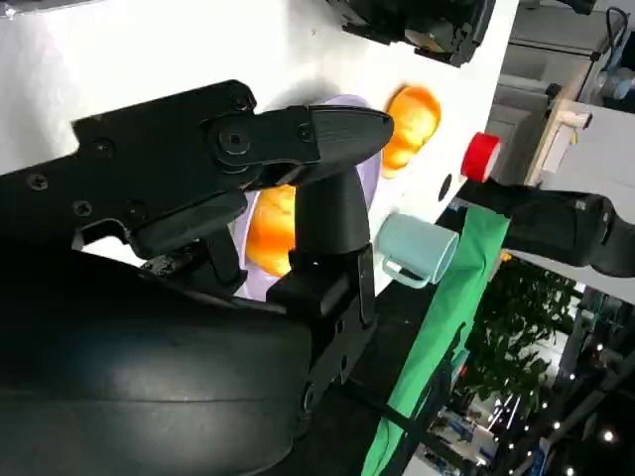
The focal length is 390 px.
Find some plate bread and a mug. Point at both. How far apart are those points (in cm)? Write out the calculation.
Plate bread: at (270, 223), depth ≈ 27.7 cm
Mug: at (417, 249), depth ≈ 52.4 cm
Gap across the image ≈ 16.9 cm
Depth gap = 52.4 - 27.7 = 24.7 cm
Distance = √(gap across the image² + depth gap²) = √(16.9² + 24.7²) = 29.9 cm
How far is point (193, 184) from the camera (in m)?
0.073
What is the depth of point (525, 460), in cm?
463.2
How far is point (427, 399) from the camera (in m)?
1.111
